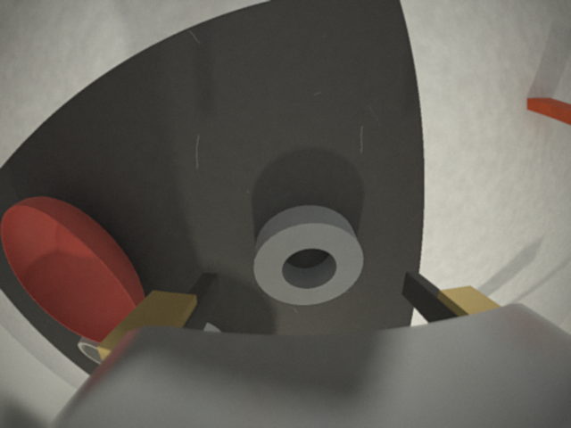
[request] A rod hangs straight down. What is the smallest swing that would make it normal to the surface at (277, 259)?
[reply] Roughly 0°.
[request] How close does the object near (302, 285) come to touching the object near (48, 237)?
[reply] Roughly 7.4 centimetres.
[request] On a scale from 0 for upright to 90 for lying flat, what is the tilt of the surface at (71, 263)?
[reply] Roughly 89°.
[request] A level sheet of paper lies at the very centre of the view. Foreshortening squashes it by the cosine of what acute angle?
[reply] Roughly 30°.
